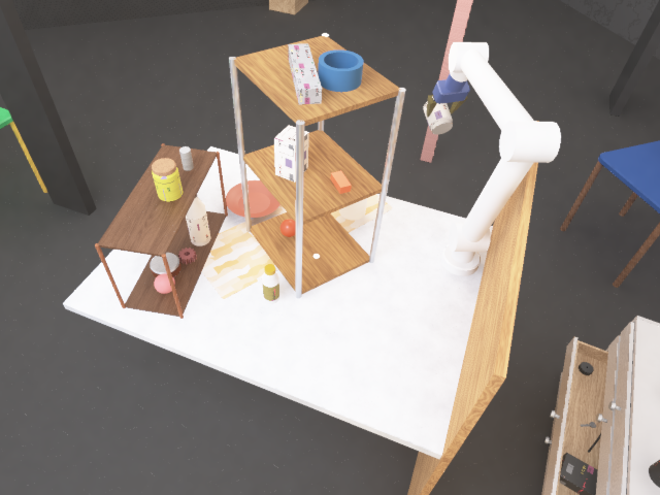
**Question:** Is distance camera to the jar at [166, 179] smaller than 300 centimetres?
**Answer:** Yes

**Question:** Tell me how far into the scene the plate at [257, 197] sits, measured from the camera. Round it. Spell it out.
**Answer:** One hundred sixty-eight centimetres

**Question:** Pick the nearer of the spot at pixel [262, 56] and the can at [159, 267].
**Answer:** The spot at pixel [262, 56]

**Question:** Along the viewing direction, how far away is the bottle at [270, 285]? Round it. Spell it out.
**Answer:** One hundred thirty-two centimetres

